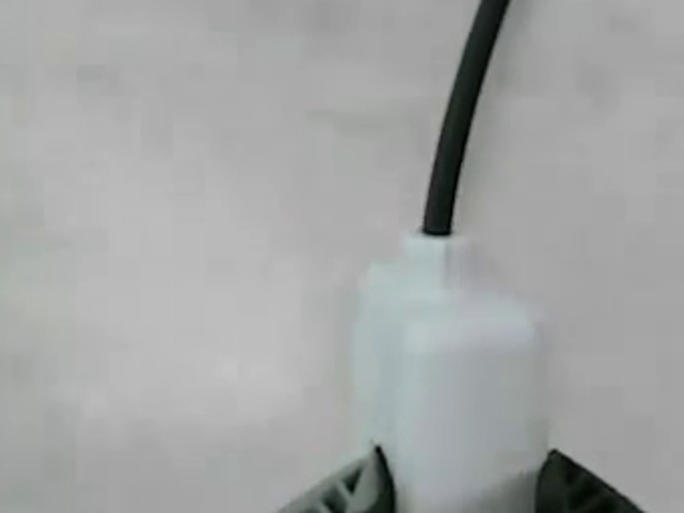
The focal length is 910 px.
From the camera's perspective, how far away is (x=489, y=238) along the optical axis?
0.416ft

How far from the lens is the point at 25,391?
0.143 meters

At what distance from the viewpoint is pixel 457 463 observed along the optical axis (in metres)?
0.115

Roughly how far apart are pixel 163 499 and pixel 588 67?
0.307 feet

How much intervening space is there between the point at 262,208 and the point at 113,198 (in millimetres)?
20

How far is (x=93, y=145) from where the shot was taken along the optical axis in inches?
5.00

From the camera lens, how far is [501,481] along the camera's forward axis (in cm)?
11.7

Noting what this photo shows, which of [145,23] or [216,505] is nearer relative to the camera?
[145,23]

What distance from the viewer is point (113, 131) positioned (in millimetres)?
126

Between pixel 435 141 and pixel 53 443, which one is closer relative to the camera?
pixel 435 141

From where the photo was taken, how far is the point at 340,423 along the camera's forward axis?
141 mm

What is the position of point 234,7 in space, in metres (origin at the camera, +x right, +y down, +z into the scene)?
(-0.013, -0.031, 0.119)

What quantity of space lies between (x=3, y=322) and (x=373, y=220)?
0.183ft

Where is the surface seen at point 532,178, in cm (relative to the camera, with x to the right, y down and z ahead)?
(2.6, -1.1, 12.3)

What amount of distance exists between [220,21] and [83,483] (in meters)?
0.076

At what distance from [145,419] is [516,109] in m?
0.073

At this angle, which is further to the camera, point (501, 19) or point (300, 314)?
point (300, 314)

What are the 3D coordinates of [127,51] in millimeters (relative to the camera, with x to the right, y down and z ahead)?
(-27, -26, 122)

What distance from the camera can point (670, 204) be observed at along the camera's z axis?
122 mm

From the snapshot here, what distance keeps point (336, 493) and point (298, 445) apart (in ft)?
0.093

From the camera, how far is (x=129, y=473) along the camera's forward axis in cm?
14.8
